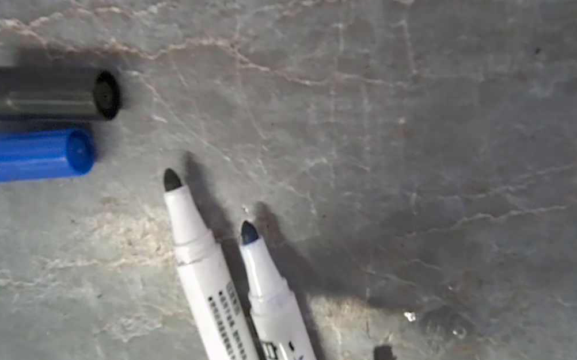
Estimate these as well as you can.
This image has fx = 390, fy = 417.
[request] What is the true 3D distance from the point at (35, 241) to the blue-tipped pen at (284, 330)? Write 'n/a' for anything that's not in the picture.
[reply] ~8.6 centimeters
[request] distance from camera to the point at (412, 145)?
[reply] ~10.2 centimeters
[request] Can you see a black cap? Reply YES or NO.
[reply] YES
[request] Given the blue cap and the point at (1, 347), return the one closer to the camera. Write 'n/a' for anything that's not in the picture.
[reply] the blue cap
